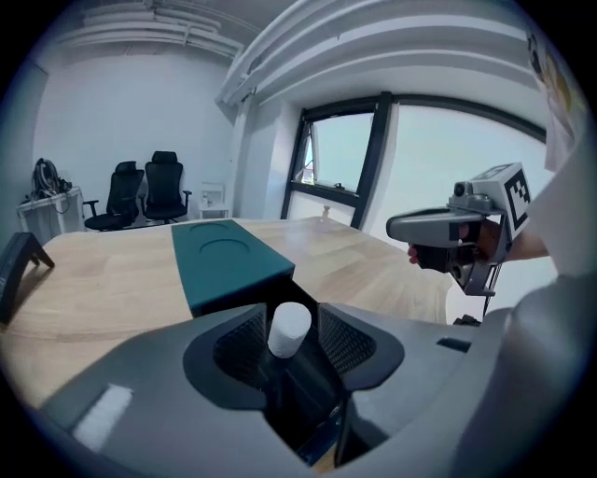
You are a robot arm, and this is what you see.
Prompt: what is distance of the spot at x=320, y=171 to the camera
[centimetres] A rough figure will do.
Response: Maybe 166 centimetres.

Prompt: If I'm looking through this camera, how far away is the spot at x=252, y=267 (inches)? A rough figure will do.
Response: Depth: 8 inches.

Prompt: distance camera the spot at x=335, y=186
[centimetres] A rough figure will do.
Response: Around 156 centimetres.

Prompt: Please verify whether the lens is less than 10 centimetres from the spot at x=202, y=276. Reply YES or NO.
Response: NO

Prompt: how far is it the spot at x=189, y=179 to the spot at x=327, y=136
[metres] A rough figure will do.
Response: Looks like 2.01 metres.

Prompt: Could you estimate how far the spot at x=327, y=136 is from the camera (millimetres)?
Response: Maybe 1354 millimetres.

